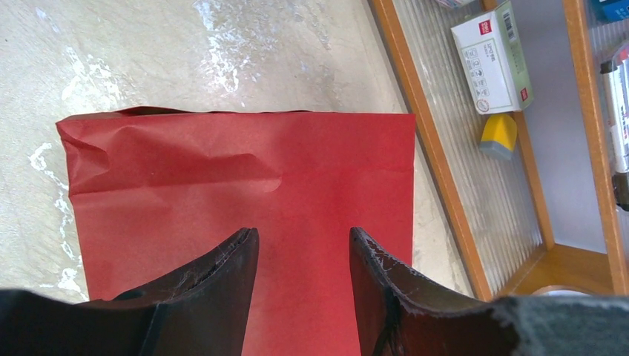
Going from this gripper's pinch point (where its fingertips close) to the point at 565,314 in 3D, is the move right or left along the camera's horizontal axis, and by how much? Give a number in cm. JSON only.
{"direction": "right", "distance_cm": 3.2}

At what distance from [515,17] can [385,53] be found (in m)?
0.17

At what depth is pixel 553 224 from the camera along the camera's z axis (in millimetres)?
499

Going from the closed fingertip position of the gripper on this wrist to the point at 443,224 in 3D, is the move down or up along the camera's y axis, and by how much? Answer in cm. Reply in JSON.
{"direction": "down", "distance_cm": 3.2}

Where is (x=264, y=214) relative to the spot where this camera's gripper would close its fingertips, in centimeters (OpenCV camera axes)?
(-2.9, -0.2, 6.5)

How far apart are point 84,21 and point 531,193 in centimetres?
57.1

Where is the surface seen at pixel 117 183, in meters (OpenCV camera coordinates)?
(-0.106, 0.001, 0.167)

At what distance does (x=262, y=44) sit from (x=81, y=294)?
242mm

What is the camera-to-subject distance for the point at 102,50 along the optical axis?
22.4 cm

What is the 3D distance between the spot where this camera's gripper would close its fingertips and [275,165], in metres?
0.07

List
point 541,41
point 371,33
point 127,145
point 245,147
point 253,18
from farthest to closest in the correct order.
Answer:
1. point 541,41
2. point 371,33
3. point 253,18
4. point 245,147
5. point 127,145

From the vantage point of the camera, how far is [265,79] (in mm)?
283

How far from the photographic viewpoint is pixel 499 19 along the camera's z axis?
326mm

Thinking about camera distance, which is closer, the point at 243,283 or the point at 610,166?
the point at 243,283

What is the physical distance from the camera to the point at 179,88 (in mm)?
250

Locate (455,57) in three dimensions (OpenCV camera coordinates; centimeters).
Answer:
(16.5, -15.0, 38.6)

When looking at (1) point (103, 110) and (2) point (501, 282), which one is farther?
(2) point (501, 282)

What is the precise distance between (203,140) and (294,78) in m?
0.14

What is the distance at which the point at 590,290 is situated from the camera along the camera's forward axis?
0.42 metres

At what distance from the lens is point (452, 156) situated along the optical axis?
1.316 feet

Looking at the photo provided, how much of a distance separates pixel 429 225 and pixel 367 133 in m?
0.21

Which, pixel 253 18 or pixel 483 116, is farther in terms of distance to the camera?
pixel 483 116

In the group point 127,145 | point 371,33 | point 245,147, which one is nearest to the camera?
point 127,145

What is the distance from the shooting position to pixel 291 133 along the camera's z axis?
0.697 ft

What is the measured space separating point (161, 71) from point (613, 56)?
36.0 cm

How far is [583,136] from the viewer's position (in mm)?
404

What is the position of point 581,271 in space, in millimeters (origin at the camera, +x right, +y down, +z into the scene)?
(375, 129, 450)
